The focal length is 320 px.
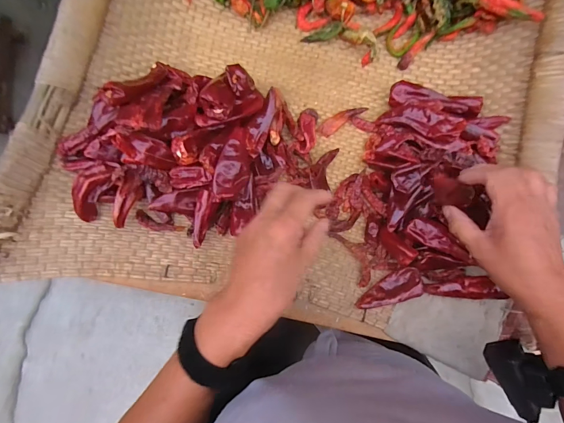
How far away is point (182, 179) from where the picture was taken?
15.22 inches

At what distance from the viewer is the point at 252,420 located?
0.705ft

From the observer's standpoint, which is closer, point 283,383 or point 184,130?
point 283,383

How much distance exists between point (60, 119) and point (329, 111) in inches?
13.21

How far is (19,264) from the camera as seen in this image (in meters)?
0.351

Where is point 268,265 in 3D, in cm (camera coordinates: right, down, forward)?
(-1.1, 4.4, 25.8)

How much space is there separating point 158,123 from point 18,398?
1.216m

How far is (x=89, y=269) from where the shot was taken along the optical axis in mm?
361

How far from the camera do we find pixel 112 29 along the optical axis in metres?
0.400

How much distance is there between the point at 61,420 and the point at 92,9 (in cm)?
120.7

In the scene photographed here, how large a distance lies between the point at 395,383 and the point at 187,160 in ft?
0.972

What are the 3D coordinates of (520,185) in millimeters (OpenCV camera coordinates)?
(227, -25, 304)

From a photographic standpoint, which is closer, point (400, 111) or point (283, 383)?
point (283, 383)

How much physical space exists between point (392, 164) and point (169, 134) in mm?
271

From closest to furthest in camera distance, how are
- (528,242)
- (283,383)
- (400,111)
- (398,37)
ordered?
(283,383), (528,242), (400,111), (398,37)

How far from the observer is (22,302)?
107.6 cm

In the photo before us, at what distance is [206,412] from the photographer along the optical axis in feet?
0.861

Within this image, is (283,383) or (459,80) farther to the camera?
(459,80)

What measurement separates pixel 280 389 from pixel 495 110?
1.393 ft

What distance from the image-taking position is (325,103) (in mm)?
451

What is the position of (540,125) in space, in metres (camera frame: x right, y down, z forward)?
(0.303, -0.101, 0.373)

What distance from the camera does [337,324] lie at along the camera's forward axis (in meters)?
0.389

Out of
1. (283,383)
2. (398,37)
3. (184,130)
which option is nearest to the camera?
(283,383)
